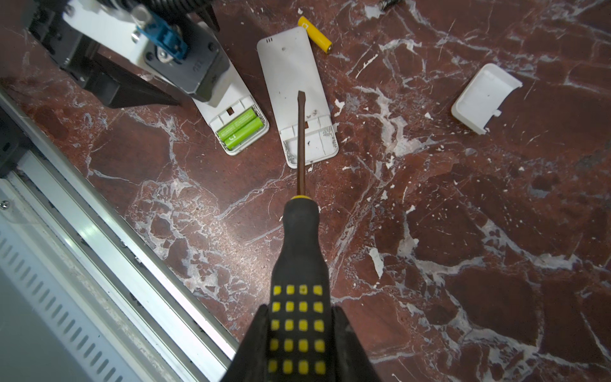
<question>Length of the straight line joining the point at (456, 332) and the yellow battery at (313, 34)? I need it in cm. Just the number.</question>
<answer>30.8</answer>
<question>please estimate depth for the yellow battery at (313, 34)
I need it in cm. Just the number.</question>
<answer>22.3</answer>
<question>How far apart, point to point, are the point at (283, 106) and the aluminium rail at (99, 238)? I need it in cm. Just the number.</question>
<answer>24.2</answer>
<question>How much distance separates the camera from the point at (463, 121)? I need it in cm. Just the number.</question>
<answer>20.7</answer>
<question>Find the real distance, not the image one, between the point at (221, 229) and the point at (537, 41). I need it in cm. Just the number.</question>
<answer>36.2</answer>
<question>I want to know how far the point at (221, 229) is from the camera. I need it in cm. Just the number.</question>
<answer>22.8</answer>
